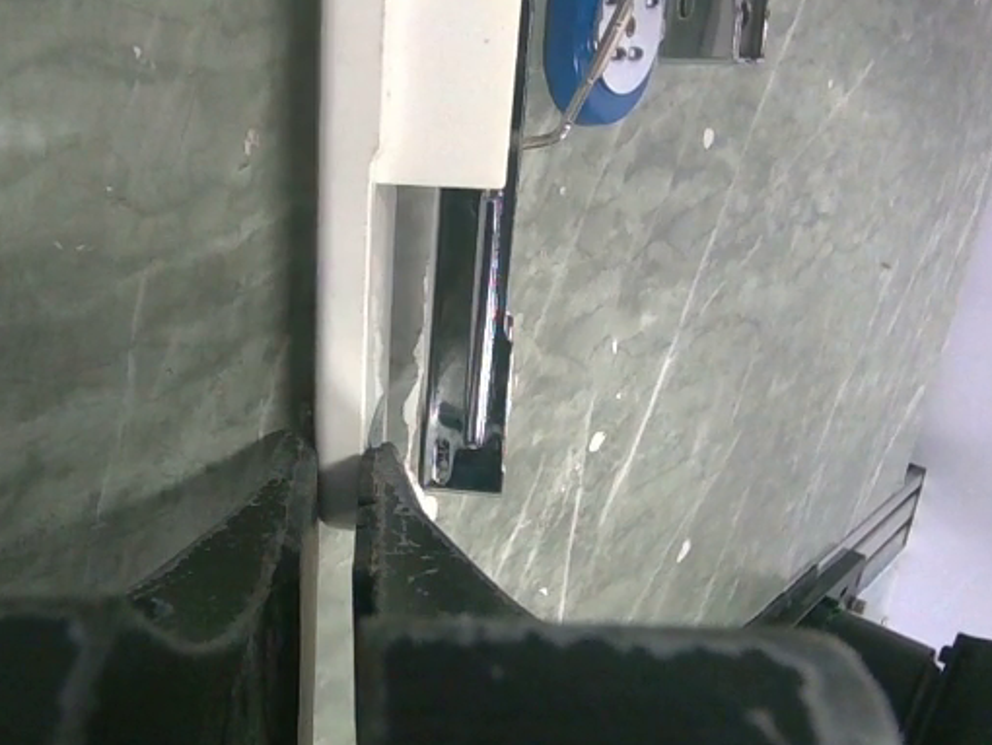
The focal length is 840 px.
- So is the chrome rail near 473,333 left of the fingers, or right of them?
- Right.
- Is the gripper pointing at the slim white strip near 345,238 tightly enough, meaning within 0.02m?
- No.
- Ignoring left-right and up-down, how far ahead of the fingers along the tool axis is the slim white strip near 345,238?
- Around 0.011m.
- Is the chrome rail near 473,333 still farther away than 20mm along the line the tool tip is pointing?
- No.
